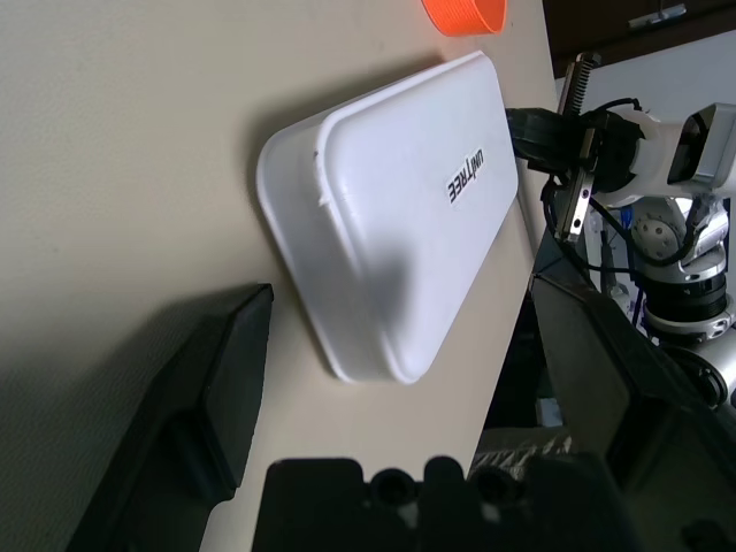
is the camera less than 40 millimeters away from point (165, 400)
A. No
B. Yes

A

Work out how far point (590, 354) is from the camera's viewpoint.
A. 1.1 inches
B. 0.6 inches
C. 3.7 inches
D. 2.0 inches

C

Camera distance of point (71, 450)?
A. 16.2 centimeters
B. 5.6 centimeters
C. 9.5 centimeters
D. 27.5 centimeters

C

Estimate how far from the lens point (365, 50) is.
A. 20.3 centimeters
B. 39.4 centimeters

A

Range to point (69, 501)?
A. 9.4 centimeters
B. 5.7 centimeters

A

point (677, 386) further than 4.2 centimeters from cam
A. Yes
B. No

A

